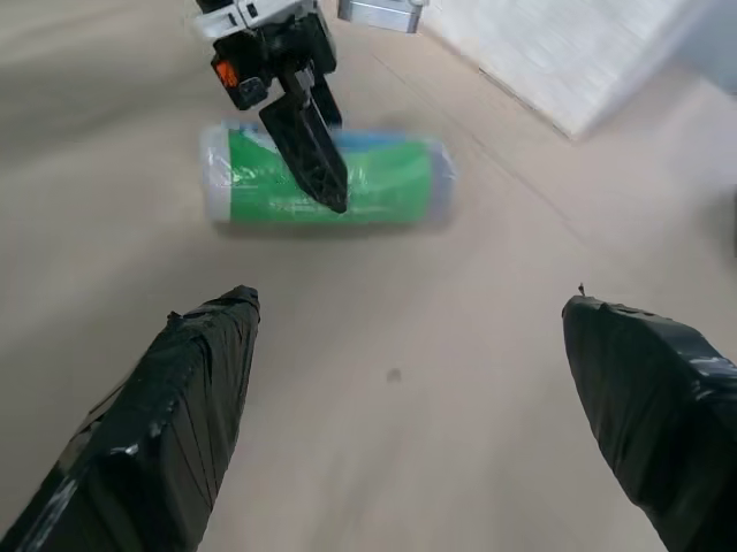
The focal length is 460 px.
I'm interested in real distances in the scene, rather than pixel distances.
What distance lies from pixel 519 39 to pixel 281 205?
0.968 feet

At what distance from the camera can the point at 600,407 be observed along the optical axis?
3.36 inches

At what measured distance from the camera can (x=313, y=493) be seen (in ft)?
0.61

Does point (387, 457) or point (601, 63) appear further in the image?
point (601, 63)

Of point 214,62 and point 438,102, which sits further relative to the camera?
point 438,102

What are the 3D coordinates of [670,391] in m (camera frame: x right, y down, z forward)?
(0.045, 0.017, 0.066)

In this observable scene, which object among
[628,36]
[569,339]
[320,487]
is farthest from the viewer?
[628,36]

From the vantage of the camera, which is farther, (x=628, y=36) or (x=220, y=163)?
(x=628, y=36)

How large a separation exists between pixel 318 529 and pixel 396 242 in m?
0.16

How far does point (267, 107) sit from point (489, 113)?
9.48 inches

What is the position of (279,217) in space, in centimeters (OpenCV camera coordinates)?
(-4.8, -3.3, 26.3)

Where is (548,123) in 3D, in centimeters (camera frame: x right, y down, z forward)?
(17.1, -14.0, 41.5)

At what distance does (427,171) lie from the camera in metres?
0.28

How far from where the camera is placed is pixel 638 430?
0.07 meters

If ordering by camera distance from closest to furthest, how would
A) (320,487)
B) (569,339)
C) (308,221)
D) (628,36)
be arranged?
(569,339) → (320,487) → (308,221) → (628,36)

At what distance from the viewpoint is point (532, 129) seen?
1.329ft

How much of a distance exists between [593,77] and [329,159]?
0.29 m

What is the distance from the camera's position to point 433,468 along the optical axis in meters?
0.20

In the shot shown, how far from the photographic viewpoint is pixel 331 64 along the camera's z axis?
0.24 meters

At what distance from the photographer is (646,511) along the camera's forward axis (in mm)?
73

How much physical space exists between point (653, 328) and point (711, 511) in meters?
0.03

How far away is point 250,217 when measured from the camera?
0.834ft
